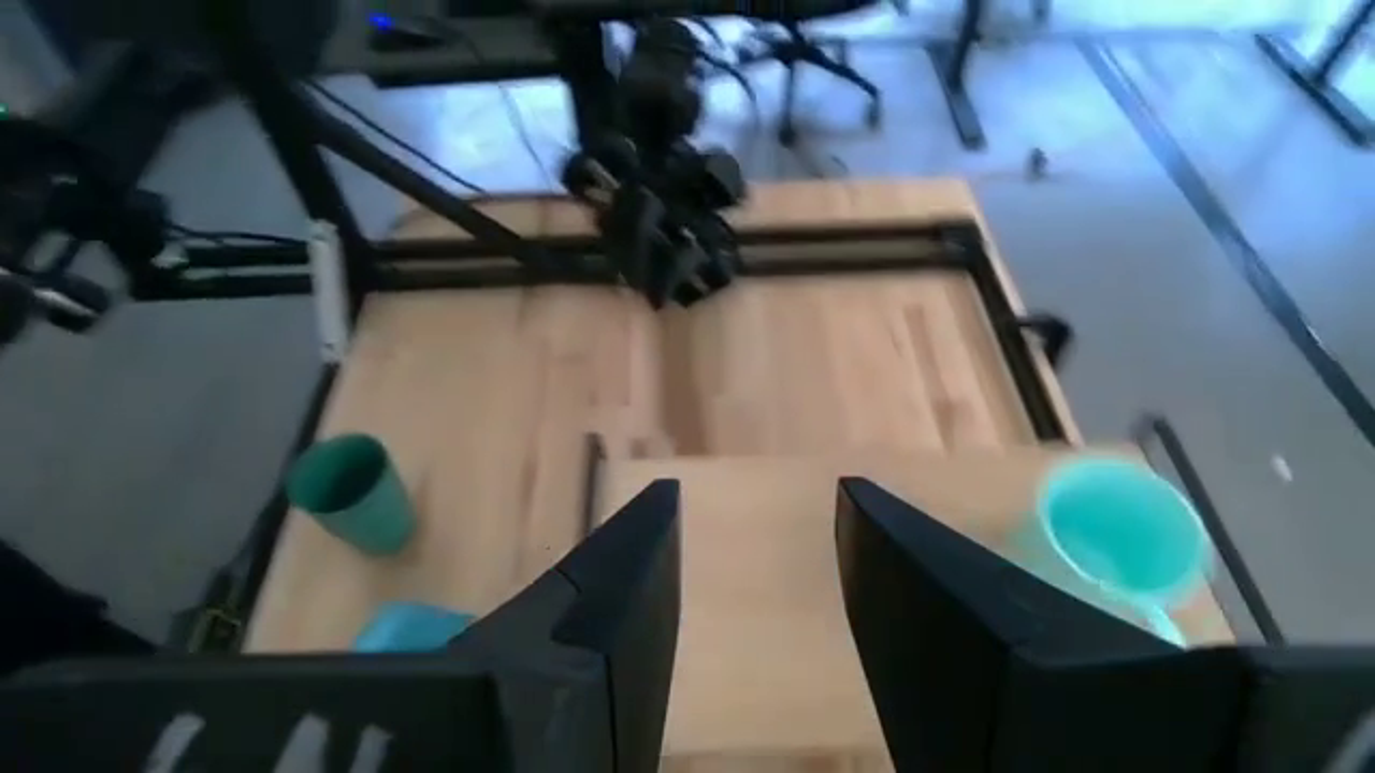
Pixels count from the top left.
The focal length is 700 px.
(1) Is the green cup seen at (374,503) the wrong answer to 'which is more to the left in this image, the green cup or the light turquoise mug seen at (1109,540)?'
Solution: no
(2) If the robot visits the light turquoise mug first and then the green cup, which way does it travel between them, left or right?
Solution: left
